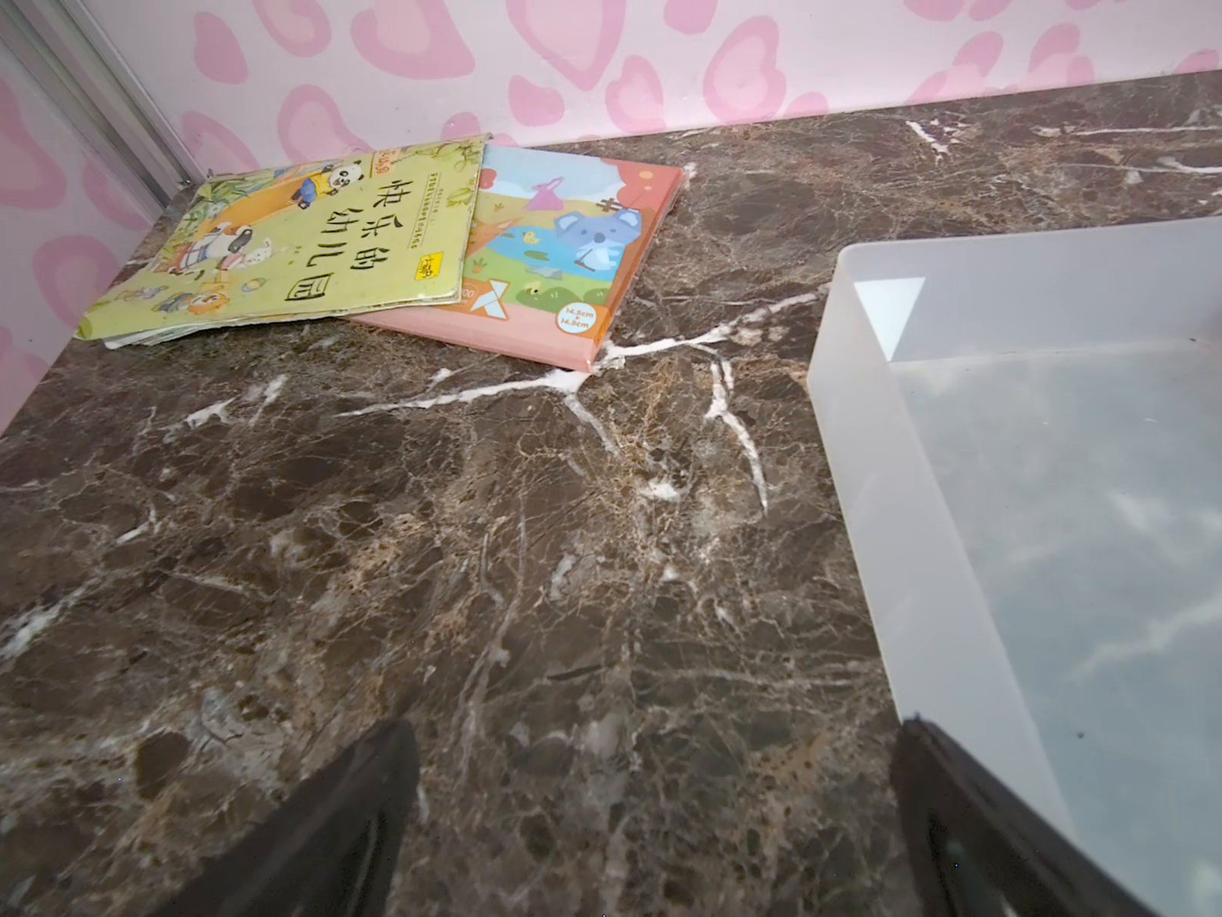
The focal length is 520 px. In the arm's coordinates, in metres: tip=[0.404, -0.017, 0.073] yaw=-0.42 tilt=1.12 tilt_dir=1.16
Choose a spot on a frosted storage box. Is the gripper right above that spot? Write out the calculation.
Frosted storage box: pixel (1108, 412)
Where the gripper would land: (658, 788)
Error right in the image ~ 0.173 m
Error up in the image ~ 0.115 m
Image right, in the arm's axes = (cos(yaw), sin(yaw)) = (cos(-0.42), sin(-0.42)) = (0.913, -0.408)
Image up, in the arm's axes = (-sin(yaw), cos(yaw)) = (0.408, 0.913)
Move = error right * image right + error up * image up = 0.173 * (0.913, -0.408) + 0.115 * (0.408, 0.913) = (0.205, 0.034) m
Target = tip + move = (0.404, -0.017) + (0.205, 0.034) = (0.609, 0.017) m
Length of the move = sqrt(0.205**2 + 0.034**2) = 0.208 m
Lined up (within 0.02 m)? 0.208 >= 0.02, so no
